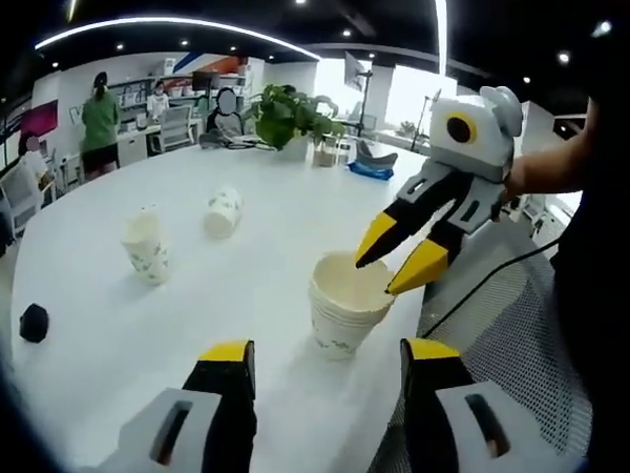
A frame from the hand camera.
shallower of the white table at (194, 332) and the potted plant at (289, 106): The white table
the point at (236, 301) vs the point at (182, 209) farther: The point at (182, 209)
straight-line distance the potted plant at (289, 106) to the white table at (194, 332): 75 centimeters
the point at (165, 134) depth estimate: 215 centimeters
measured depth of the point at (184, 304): 25 centimeters
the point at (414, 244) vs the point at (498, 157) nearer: The point at (498, 157)
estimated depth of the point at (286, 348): 22 centimeters
